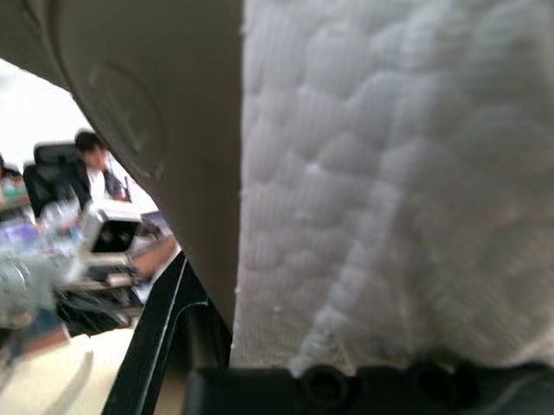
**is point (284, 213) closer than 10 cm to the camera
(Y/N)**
Y

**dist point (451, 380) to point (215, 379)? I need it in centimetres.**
3.9

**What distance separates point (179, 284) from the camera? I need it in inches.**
3.0

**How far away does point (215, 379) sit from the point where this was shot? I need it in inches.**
2.1

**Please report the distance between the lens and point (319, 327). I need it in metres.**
0.071

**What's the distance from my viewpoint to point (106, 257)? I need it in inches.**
11.6

